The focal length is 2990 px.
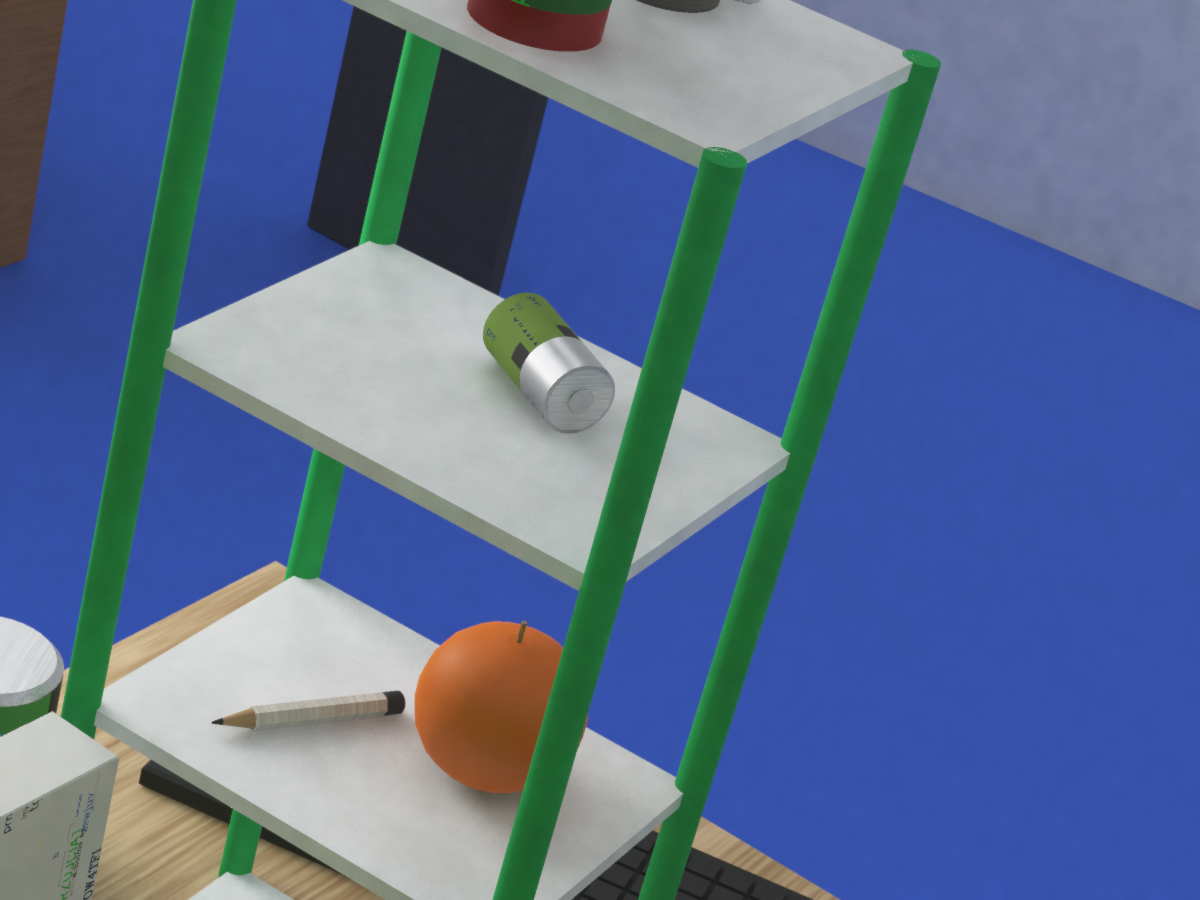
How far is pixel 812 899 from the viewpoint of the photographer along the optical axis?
5.302 feet

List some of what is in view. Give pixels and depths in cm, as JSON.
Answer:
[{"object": "battery", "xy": [548, 363], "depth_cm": 123.1}]

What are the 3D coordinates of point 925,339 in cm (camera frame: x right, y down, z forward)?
(44.7, -15.2, 410.8)

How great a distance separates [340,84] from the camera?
3.845 metres

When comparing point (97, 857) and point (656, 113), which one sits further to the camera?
point (97, 857)

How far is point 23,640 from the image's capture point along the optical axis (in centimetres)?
148.1

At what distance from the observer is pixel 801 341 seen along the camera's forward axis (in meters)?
4.011

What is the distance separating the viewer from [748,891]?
1608 mm

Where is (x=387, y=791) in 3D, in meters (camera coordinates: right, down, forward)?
(-0.093, 0.149, 1.309)

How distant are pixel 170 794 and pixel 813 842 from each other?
60.25 inches

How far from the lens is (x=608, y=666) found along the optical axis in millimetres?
3215

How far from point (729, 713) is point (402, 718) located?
0.149m

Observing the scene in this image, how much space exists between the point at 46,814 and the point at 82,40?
317.0cm

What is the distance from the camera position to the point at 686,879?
1.599 meters

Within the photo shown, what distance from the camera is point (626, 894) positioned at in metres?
1.576

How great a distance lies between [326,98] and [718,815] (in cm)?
164.8

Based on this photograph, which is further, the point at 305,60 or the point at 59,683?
the point at 305,60

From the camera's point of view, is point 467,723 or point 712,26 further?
point 467,723
